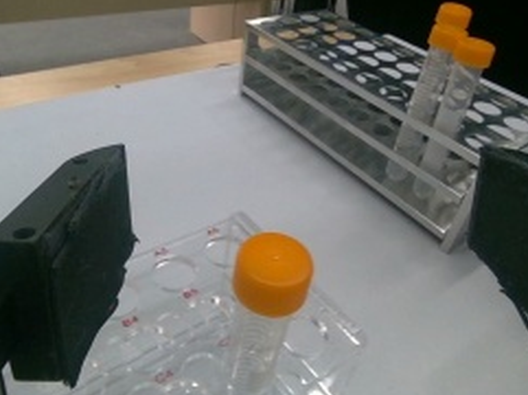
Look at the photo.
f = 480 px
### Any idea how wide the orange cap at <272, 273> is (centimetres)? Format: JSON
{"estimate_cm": 2.0}

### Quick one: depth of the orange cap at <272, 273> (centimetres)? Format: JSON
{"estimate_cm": 12.1}

